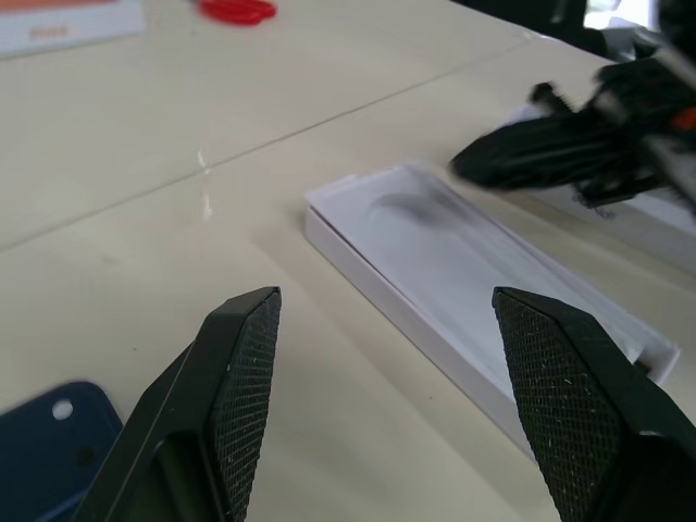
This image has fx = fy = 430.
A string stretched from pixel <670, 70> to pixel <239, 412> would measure 0.224 metres.
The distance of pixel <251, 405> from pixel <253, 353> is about 0.009 metres.
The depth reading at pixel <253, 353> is 0.078 metres.
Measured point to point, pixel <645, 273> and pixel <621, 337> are 0.088 metres apart.
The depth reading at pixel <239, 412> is 0.069 metres.
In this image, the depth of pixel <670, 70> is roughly 0.186 metres.
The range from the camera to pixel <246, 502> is 0.073 metres.
